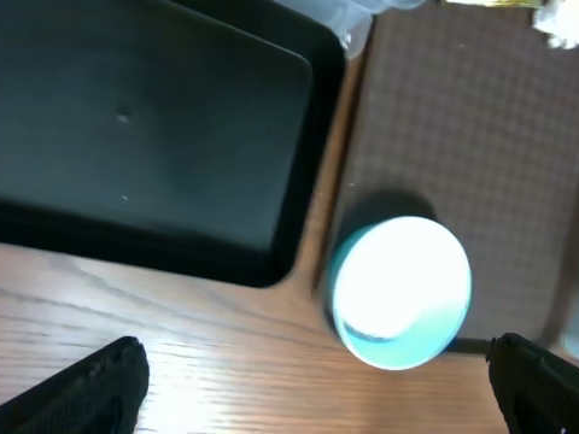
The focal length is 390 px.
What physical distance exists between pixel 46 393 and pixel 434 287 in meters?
0.307

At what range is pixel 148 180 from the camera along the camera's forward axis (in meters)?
0.277

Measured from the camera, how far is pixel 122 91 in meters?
0.267

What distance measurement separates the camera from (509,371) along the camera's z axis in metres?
0.084

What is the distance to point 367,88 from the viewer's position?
31.9 cm

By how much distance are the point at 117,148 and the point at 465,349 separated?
1.153ft

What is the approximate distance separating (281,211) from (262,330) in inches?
3.75

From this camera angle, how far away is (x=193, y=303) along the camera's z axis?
293 mm

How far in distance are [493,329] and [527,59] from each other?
272mm

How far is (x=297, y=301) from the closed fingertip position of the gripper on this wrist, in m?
0.225

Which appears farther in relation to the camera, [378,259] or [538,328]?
[538,328]

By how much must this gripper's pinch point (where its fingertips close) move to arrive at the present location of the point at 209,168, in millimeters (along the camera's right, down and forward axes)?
(-63, -69, 193)

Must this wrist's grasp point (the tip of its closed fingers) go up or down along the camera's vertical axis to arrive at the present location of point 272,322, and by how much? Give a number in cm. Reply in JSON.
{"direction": "down", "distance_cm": 5.0}

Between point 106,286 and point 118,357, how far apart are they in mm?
208

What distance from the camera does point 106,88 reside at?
26.5 cm

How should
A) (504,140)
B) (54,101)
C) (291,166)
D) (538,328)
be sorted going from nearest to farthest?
(54,101) < (291,166) < (504,140) < (538,328)

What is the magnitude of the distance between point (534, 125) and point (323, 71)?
23.8cm

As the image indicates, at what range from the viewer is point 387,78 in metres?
0.324

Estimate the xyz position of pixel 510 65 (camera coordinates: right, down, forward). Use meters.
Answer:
(0.214, -0.147, 0.363)

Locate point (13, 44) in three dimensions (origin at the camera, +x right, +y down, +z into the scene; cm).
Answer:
(-16.7, -10.5, 24.8)

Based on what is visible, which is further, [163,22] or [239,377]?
[239,377]

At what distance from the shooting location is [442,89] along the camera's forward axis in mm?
341

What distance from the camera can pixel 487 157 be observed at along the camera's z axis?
363 mm

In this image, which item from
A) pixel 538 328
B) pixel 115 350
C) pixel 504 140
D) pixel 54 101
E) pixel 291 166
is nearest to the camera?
pixel 115 350

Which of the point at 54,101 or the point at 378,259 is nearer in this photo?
the point at 54,101

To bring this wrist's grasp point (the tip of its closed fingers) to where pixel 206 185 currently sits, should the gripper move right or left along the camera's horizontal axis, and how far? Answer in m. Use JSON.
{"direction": "left", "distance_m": 0.065}

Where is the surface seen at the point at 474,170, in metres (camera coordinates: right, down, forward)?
(0.176, -0.044, 0.360)
